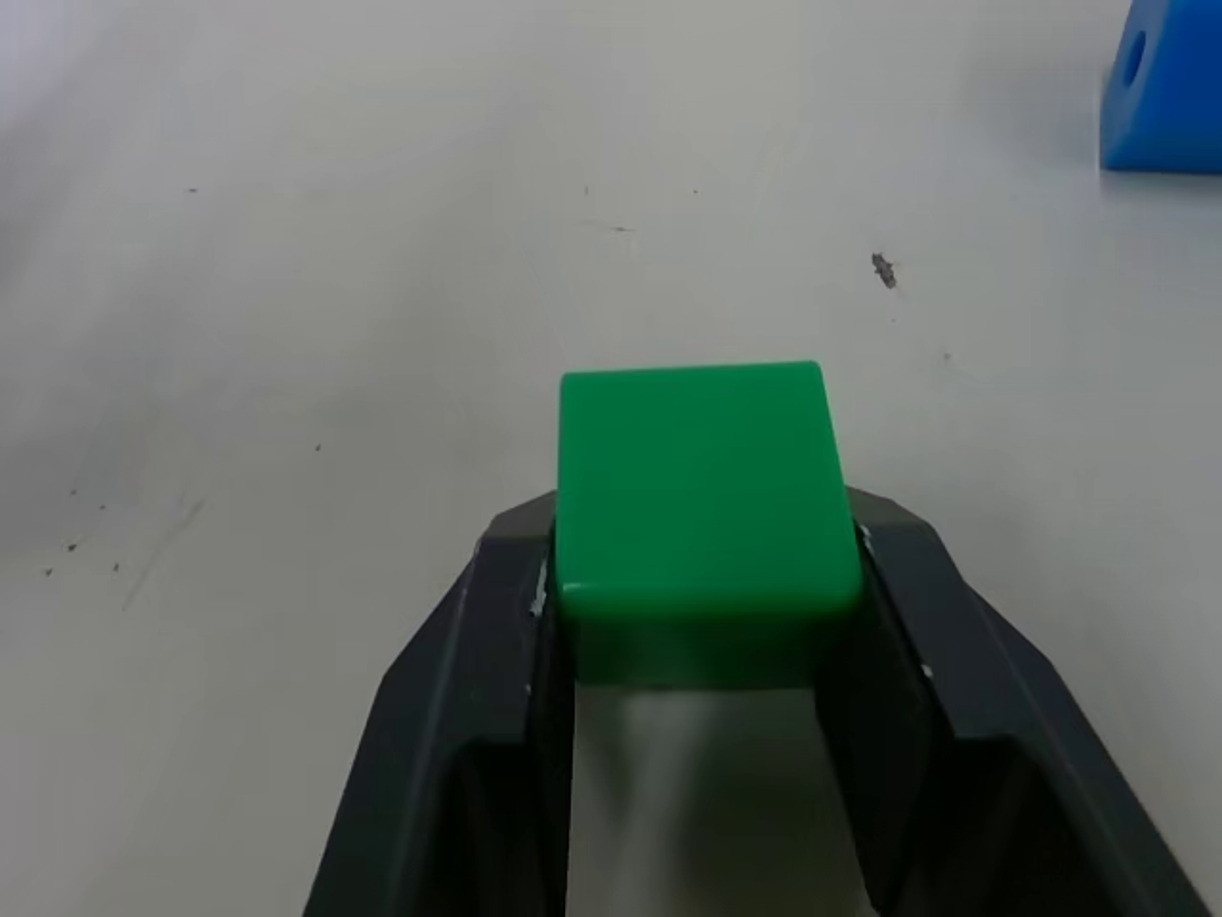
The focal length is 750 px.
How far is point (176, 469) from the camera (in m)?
0.127
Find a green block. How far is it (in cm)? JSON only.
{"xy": [703, 503], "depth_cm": 7.2}
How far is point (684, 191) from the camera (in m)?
0.142
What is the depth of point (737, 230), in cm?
13.4
